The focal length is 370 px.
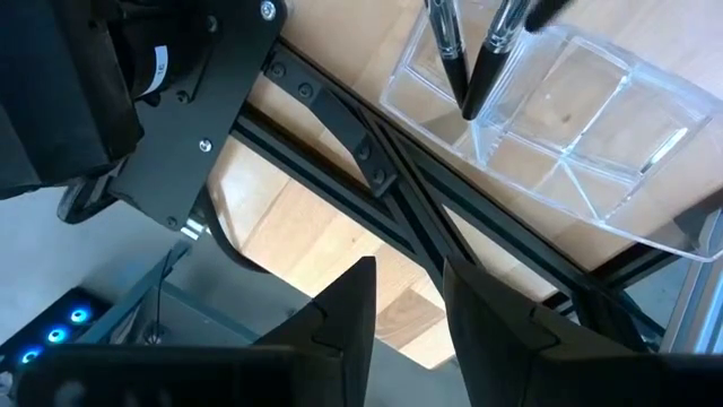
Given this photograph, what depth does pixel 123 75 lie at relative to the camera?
143 millimetres

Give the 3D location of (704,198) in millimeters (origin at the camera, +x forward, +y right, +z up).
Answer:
(233, 219, 6)

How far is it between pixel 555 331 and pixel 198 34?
229mm

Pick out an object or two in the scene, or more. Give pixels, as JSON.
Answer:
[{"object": "clear plastic organizer", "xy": [565, 126]}]

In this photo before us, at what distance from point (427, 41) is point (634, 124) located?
13.5 cm

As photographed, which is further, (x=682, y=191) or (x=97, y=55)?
(x=682, y=191)

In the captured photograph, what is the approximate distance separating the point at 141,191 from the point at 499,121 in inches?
10.58

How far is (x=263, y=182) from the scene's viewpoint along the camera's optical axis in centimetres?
28.3

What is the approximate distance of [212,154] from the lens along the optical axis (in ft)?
0.833

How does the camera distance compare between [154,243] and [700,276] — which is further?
[154,243]

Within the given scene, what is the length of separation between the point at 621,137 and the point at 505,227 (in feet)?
0.303

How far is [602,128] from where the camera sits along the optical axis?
224mm

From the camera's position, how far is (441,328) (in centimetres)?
33.9

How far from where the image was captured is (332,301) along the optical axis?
7.4cm

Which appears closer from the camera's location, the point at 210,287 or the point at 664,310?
the point at 664,310

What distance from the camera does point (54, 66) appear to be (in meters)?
0.112

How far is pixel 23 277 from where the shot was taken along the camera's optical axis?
1822mm

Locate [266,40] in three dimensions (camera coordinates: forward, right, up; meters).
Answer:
(0.213, -0.058, 0.098)
